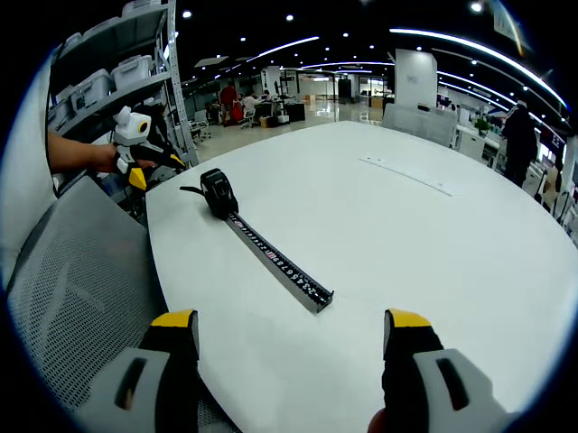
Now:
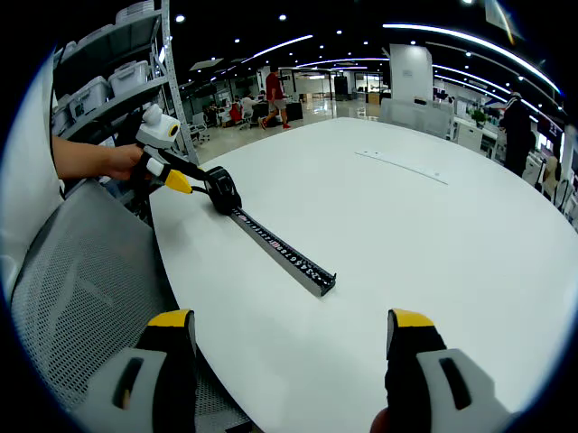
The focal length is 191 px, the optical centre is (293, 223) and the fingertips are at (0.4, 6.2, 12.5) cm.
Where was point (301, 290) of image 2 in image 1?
[297, 304]
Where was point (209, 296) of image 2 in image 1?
[202, 305]
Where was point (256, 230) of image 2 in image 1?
[251, 238]
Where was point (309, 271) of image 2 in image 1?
[305, 287]
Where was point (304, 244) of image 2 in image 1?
[302, 256]
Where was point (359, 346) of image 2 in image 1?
[356, 351]
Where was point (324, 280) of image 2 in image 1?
[321, 297]
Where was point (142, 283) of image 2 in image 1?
[133, 288]
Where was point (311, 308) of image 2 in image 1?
[307, 321]
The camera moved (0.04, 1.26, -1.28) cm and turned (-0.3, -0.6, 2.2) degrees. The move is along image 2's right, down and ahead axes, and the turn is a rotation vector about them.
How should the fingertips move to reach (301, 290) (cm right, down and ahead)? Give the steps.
Match in image 1: (297, 304)
Lens distortion: too large to triangulate
Estimated depth ≈ 22.0 cm
Right of the camera ≈ 1.0 cm
Down from the camera ≈ 8.1 cm
Offset = (right, down, depth) - fingertips = (1.0, 8.1, 22.0) - (0.4, 6.2, 12.5) = (0.6, 1.9, 9.5) cm
If I closed now, would that point be between the fingertips? no
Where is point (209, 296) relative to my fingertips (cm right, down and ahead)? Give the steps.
Match in image 1: (202, 305)
Lens distortion: too large to triangulate
Estimated depth ≈ 22.3 cm
Right of the camera ≈ -11.0 cm
Down from the camera ≈ 9.7 cm
Offset = (right, down, depth) - fingertips = (-11.0, 9.7, 22.3) - (0.4, 6.2, 12.5) = (-11.4, 3.5, 9.8) cm
If I closed now, would that point be between the fingertips? no
